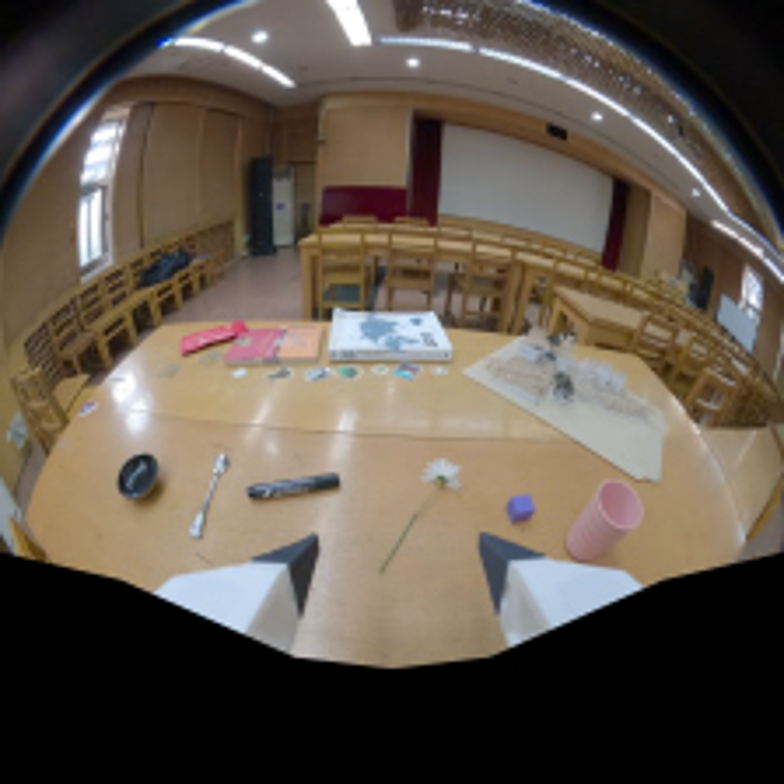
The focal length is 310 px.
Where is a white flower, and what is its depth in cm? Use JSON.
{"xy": [439, 474], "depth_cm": 43.3}
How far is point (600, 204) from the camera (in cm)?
493.5
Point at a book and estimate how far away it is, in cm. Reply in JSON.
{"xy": [390, 337], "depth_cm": 72.3}
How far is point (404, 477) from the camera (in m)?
0.44
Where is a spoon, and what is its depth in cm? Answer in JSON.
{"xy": [211, 491], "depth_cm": 38.1}
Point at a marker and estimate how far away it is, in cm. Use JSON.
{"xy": [292, 488], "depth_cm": 39.5}
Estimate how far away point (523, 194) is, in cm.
521.2
